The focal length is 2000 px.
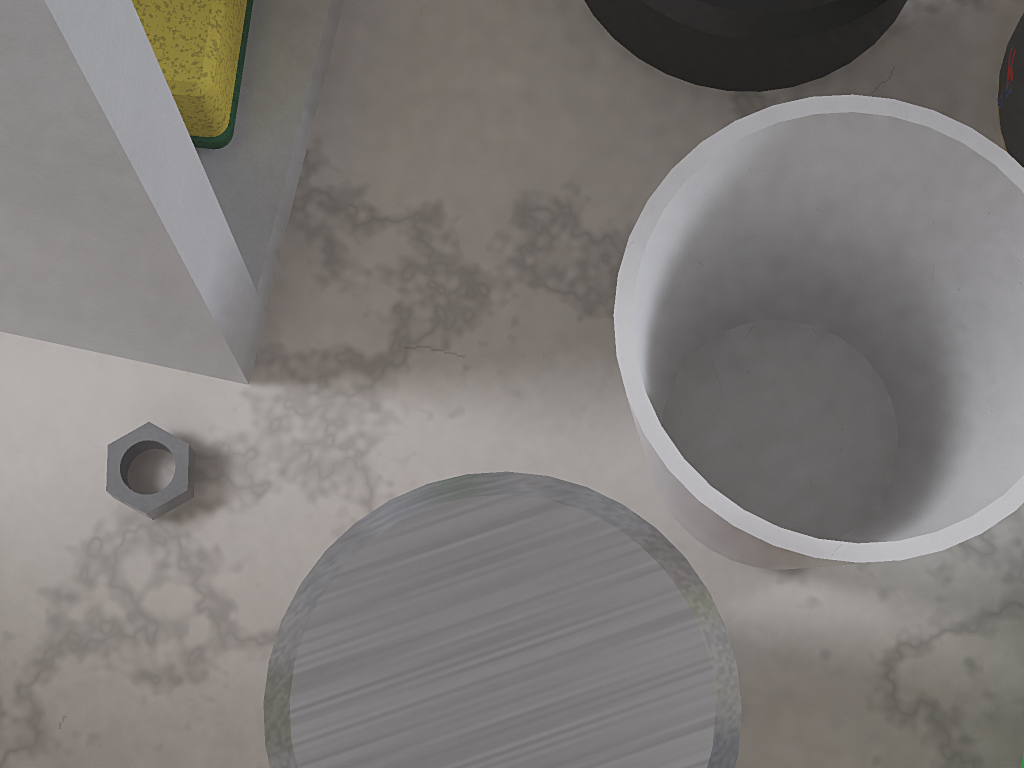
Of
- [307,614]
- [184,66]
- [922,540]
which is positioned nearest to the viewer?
[307,614]

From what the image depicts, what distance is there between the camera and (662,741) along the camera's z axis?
270 mm

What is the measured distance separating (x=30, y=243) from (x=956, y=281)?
0.161 metres

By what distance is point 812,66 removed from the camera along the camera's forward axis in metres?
0.409

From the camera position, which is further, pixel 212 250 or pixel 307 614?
pixel 212 250

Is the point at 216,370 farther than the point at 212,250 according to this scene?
Yes

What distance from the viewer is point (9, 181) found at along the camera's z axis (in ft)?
0.977

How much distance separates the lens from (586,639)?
27.4 centimetres

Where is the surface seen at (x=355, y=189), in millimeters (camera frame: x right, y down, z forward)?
(-33, -41, 416)

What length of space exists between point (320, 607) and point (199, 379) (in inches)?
5.56

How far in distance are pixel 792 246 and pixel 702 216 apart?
1.45 inches

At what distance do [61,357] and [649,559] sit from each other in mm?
175

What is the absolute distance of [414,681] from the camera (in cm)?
27.2

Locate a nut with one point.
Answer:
(142, 443)

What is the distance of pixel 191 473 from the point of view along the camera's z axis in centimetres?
39.8

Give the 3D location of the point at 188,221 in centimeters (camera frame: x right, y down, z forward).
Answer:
(-5.2, -2.6, 31.9)

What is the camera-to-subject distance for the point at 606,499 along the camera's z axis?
0.282m

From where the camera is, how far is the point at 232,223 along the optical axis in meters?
0.399
